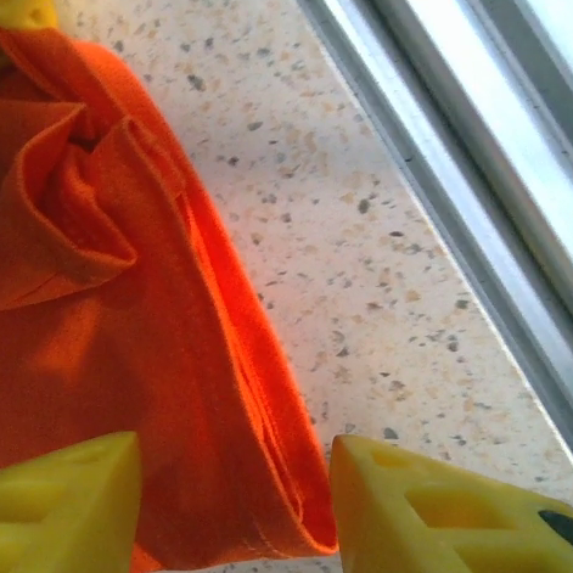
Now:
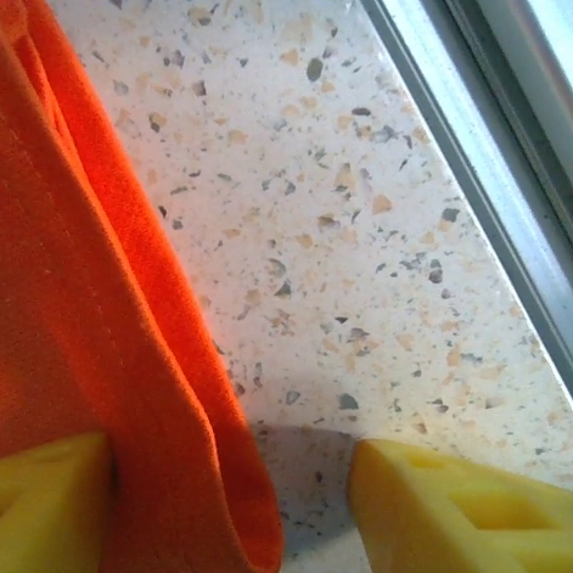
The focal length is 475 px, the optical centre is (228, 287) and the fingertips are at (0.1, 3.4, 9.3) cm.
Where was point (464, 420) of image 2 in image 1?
[478, 452]
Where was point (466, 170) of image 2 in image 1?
[485, 269]
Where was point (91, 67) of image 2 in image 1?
[216, 204]
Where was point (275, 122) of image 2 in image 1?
[337, 240]
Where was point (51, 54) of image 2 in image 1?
[192, 199]
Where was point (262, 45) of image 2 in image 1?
[328, 191]
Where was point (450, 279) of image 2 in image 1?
[464, 349]
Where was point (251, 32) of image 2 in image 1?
[321, 182]
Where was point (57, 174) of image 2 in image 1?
[197, 278]
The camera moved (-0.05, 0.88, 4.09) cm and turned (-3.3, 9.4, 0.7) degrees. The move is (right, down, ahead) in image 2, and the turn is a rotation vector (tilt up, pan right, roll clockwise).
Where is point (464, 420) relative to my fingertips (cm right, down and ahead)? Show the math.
In image 1: (478, 452)
Lens distortion: small
Without the rotation = (478, 452) rotated by (3.3, -9.4, -0.7) degrees = (384, 410)
Shift in x = 384 − 464 = -80 px
Pixels from centre = 384 − 228 = 156 px
Depth = (focal length × move right − pixels from centre × move ahead) / shift = (475 × (-0.05) − 156 × 4.09) / (-80) = (-23.75 − 638.04) / (-80) = -661.79 / (-80) = 8.3 cm
Right of the camera = (x − centre x) × depth / focal length = (464 − 228) × 8.3 / 475 = 4.1 cm
Down from the camera = (y − centre y) × depth / focal length = (420 − 287) × 8.3 / 475 = 2.3 cm
From the fingertips = (right, down, depth) − fingertips = (4.1, 2.3, 8.3) − (0.1, 3.4, 9.3) = (4.0, -1.1, -1.0) cm
Would the fingertips close on that exact spot? maybe
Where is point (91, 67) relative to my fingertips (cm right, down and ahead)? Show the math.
In image 1: (216, 204)
Lens distortion: small
Without the rotation = (216, 204) rotated by (3.3, -9.4, -0.7) degrees = (135, 174)
Shift in y = 174 − 67 = 107 px
Pixels from centre = 174 − 287 = -113 px
Depth = (focal length × move down − pixels from centre × move ahead) / shift = (475 × 0.88 − (-113) × 4.09) / 107 = (418 − (-462.17)) / 107 = 880.17 / 107 = 8.2 cm
Right of the camera = (x − centre x) × depth / focal length = (91 − 228) × 8.2 / 475 = -2.4 cm
Down from the camera = (y − centre y) × depth / focal length = (67 − 287) × 8.2 / 475 = -3.8 cm
From the fingertips = (right, down, depth) − fingertips = (-2.4, -3.8, 8.2) − (0.1, 3.4, 9.3) = (-2.5, -7.2, -1.1) cm
Would the fingertips close on that exact spot? no
